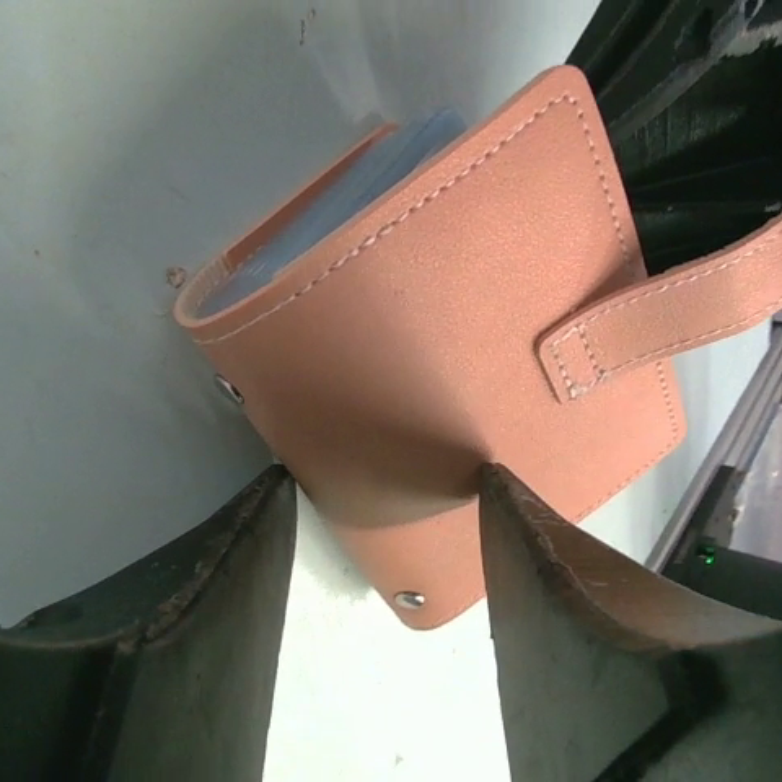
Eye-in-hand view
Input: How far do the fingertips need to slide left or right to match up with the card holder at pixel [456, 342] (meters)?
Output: Right: 0.013 m.
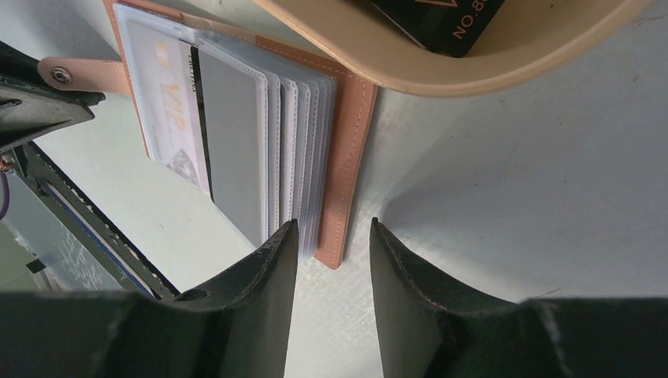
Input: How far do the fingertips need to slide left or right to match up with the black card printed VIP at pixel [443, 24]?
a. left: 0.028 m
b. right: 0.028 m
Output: b.
